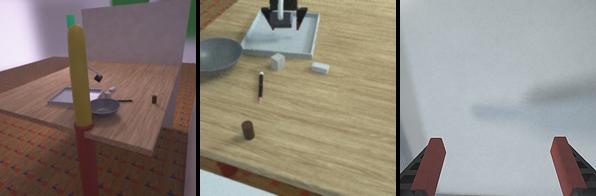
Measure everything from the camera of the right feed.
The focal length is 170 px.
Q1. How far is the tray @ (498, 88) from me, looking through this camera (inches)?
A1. Its depth is about 5.3 in.

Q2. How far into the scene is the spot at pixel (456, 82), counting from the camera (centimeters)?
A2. 13.2 cm or so.

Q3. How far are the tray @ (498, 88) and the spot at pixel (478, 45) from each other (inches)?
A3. Somewhere around 1.5 in.

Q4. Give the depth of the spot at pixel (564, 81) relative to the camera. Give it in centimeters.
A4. Somewhere near 13.1 cm.

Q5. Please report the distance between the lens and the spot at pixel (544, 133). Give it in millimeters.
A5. That's 167 mm.

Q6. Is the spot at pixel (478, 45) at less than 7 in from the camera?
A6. yes

